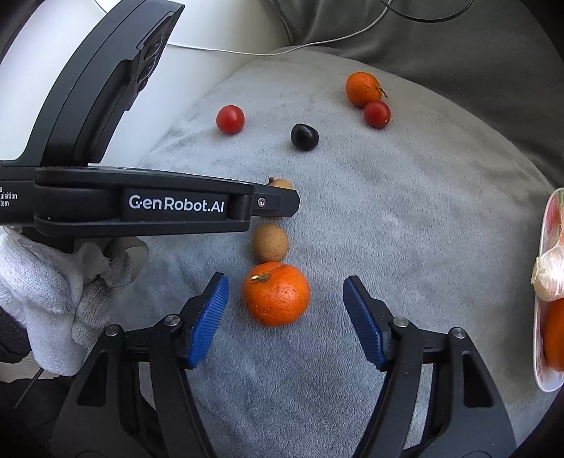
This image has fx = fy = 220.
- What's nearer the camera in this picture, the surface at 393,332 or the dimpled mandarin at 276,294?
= surface at 393,332
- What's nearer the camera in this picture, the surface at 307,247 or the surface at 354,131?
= surface at 307,247
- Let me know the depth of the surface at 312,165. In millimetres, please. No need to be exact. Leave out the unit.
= 171
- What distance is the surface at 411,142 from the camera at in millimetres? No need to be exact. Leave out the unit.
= 151
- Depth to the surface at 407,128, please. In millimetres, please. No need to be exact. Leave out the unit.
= 157
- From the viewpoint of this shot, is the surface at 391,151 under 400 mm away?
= Yes
